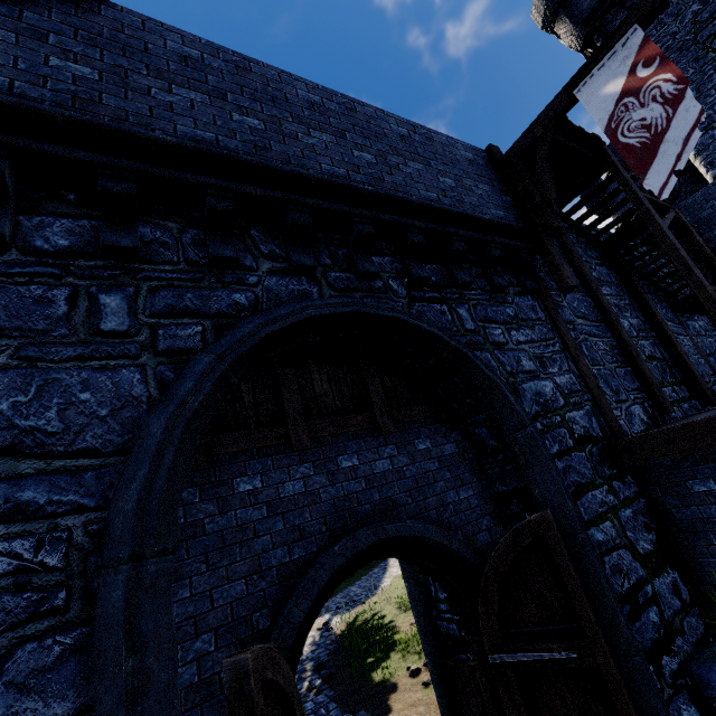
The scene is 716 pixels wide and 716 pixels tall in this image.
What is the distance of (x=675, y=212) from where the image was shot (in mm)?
9039

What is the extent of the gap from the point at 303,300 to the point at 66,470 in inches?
110

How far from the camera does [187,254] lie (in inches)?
161

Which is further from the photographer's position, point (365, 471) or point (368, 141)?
point (368, 141)

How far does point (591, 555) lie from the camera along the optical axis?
4594 millimetres

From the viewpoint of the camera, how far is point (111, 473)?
2.87 m

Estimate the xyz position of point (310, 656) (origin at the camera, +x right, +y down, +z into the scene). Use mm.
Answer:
(-1594, 9994, 12000)

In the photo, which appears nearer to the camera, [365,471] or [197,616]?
[197,616]

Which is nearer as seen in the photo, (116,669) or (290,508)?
(116,669)

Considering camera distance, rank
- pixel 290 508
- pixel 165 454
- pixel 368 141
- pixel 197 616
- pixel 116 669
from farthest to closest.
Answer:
pixel 368 141
pixel 290 508
pixel 197 616
pixel 165 454
pixel 116 669

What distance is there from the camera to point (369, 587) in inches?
733

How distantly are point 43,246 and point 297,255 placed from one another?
8.34 feet

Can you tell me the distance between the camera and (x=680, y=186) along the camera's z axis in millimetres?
17125

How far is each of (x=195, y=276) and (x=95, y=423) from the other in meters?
1.82

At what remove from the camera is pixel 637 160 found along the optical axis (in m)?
5.85

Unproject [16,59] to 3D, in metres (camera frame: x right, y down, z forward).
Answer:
(-3.44, -3.00, 3.61)

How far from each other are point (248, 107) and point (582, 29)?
18.8 m

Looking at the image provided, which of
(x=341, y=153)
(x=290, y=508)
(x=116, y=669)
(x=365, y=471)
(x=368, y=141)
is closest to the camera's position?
(x=116, y=669)

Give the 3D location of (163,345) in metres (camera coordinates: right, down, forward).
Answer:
(-1.91, -0.13, 3.52)

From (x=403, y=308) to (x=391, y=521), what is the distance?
2979 millimetres

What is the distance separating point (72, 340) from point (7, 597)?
1.92 m

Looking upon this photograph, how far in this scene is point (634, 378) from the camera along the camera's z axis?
786 cm

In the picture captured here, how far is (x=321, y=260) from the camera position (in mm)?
5047
